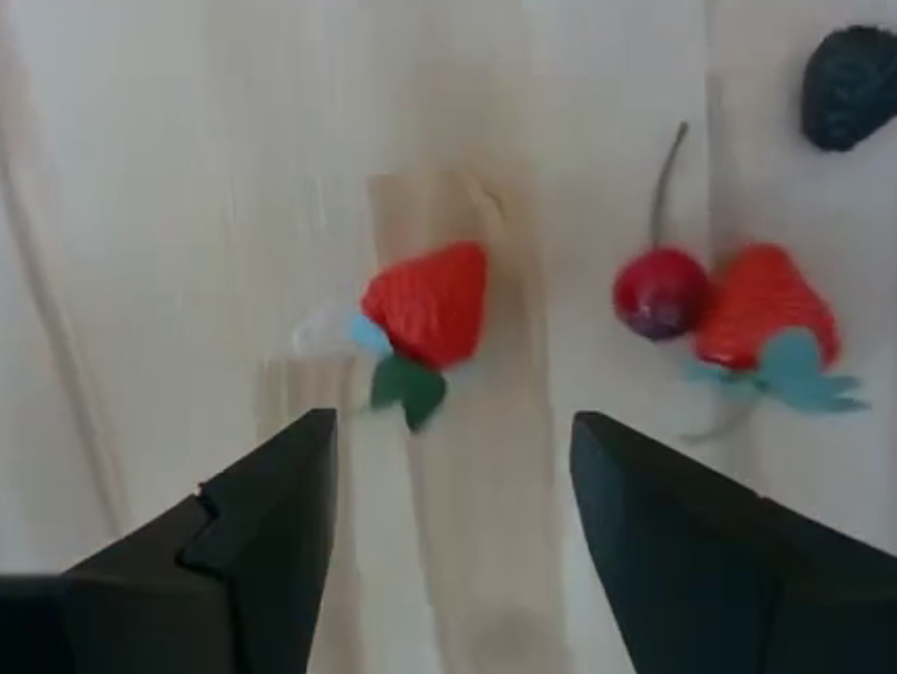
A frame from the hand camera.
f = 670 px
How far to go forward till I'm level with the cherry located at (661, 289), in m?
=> 0.063 m.
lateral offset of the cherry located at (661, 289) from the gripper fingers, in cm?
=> About 5.6 cm right, I think.
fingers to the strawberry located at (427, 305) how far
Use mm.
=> Close to 60 mm.
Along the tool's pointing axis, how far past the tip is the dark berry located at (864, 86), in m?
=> About 0.064 m.
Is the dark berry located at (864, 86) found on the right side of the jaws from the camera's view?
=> yes
